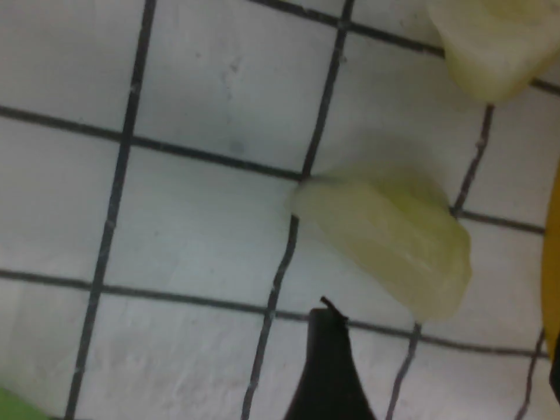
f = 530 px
distance between pixel x=114, y=392 and pixel x=147, y=131 (inches) = 2.9
spatial distance pixel x=37, y=189 to pixel x=428, y=181 (inches) = 4.2
sensor-to-pixel x=428, y=181 distance (inches) = 6.2
pixel x=37, y=189 distance to camera (inches) = 4.9
d(pixel x=84, y=245, pixel x=295, y=77) (inches) = 2.7
pixel x=114, y=392 distance from viewpoint (inches) = 5.8
pixel x=84, y=245 distance from lens (inches) = 5.1
